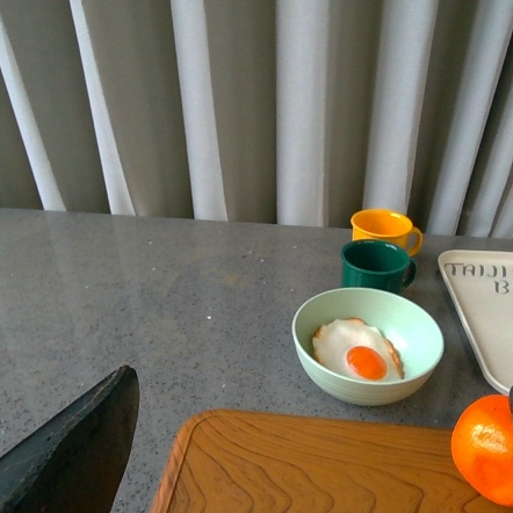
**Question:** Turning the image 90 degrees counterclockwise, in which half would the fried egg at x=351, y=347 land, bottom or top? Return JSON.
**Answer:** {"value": "top"}

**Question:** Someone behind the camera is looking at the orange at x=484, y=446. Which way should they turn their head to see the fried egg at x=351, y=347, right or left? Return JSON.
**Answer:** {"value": "left"}

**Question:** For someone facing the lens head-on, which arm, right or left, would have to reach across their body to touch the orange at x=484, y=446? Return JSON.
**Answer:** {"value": "right"}

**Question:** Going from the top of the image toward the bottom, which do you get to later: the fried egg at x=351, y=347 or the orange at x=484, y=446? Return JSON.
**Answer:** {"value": "the orange"}

